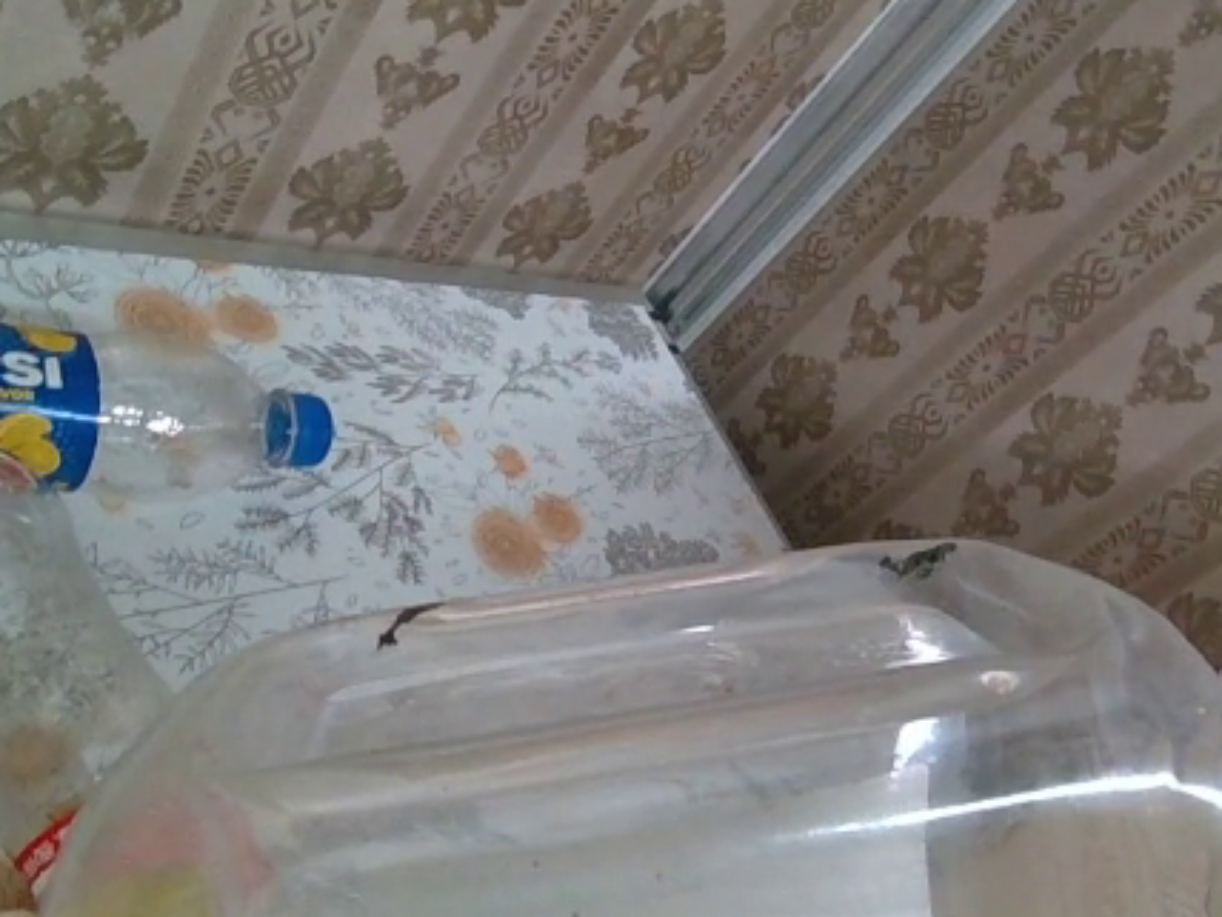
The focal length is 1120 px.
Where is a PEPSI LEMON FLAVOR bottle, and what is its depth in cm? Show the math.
Location: (115, 412)
Opposite edges: (49, 483), (57, 331)
Size in pixels = √((57 - 49)² + (483 - 331)²) = 152 px
Actual size ≈ 5.1 cm
Distance = focal length · actual size / size in pixels = 1120 · 5.1 / 152 = 37.6 cm
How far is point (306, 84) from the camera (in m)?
0.51
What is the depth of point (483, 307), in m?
0.64
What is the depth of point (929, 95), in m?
0.69
